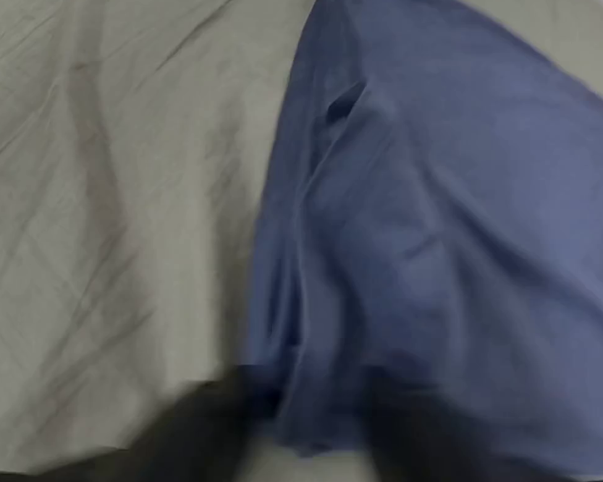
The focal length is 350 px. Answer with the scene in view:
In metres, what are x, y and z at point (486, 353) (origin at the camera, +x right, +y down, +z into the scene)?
(0.095, 0.059, 0.160)

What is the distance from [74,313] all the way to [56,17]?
178 mm

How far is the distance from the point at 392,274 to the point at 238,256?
0.250 feet

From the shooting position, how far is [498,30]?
25.1 centimetres

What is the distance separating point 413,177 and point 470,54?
142mm

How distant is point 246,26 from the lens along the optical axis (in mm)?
178

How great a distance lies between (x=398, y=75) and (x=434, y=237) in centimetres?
11.5

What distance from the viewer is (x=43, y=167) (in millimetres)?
129

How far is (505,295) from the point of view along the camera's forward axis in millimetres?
174

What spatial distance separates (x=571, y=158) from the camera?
22.4 centimetres

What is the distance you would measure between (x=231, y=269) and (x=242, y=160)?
0.160 feet

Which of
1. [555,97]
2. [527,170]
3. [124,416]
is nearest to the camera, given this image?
[124,416]

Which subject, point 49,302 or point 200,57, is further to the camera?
point 200,57

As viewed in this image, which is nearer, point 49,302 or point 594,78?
point 49,302

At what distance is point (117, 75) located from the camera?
0.150 meters

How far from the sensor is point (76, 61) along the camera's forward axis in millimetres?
146

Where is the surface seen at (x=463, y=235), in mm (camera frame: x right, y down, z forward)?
(91, -2, 186)

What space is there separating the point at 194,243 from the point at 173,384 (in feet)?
0.185

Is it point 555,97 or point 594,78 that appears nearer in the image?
point 555,97

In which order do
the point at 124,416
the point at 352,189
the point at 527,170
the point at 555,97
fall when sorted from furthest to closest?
1. the point at 555,97
2. the point at 527,170
3. the point at 352,189
4. the point at 124,416

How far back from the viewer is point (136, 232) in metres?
0.133

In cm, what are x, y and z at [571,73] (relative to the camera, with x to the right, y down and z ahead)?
(29.5, -18.0, 27.9)

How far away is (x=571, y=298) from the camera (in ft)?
0.564
